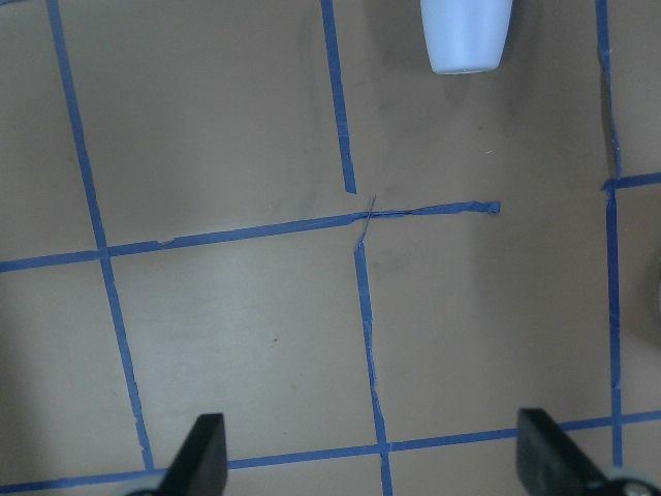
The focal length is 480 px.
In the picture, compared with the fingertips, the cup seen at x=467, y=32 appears higher.
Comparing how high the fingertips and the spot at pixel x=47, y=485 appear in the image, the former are higher.
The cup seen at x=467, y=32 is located 12.2 inches from the end effector's fingertips.
